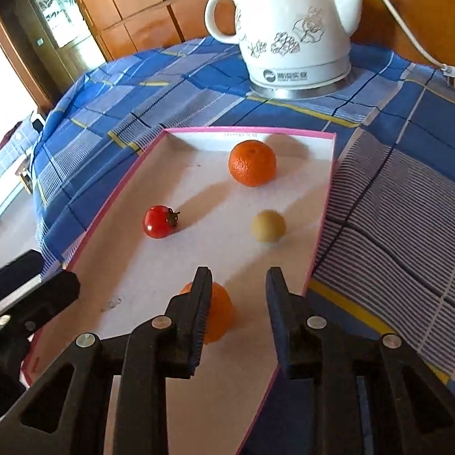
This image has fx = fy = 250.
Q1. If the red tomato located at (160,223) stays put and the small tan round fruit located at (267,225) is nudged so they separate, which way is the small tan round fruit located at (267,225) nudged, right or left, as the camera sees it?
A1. Right.

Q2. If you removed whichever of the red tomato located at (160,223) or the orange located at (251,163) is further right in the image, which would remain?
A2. The red tomato.

